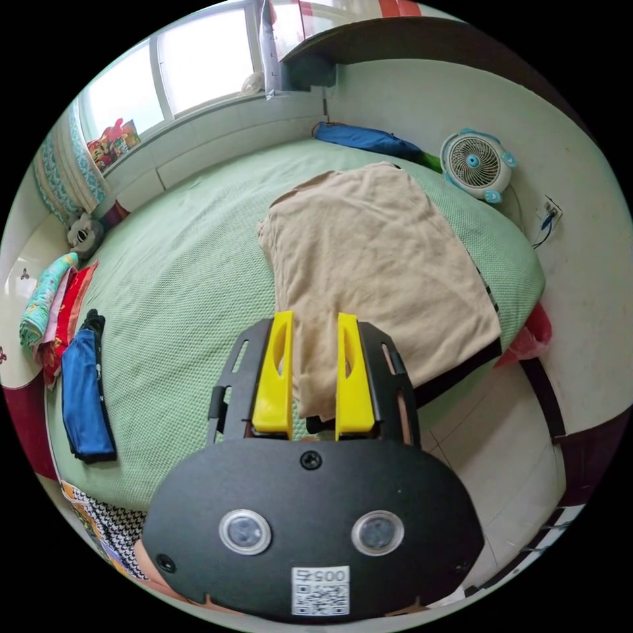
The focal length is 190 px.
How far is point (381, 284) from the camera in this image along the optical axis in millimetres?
209

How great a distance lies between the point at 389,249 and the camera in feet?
0.72

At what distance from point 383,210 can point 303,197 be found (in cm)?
14.1

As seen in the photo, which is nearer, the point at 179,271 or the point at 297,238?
the point at 297,238

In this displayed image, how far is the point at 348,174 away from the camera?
0.953 feet

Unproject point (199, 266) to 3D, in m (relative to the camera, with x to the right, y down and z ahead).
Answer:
(-0.300, -0.135, 0.395)

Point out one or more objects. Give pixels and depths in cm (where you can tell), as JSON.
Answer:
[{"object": "brown t-shirt", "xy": [376, 257], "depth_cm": 21.9}, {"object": "fan", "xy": [476, 163]}, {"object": "bed", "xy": [198, 263], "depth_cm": 40.2}]

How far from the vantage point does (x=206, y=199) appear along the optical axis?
627mm

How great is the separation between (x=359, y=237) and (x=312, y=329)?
0.14m

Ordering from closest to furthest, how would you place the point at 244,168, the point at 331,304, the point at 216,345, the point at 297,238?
the point at 331,304 → the point at 297,238 → the point at 216,345 → the point at 244,168

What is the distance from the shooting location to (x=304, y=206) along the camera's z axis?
0.886 feet

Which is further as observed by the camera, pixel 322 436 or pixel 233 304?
pixel 233 304

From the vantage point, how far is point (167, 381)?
0.27 m

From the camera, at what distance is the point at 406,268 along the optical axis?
20.9 cm

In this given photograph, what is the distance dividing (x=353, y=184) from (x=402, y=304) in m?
0.24

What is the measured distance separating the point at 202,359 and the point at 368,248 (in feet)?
1.06

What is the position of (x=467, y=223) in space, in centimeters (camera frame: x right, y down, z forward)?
(44.0, -28.7, 39.8)

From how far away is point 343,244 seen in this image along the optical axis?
0.763 feet
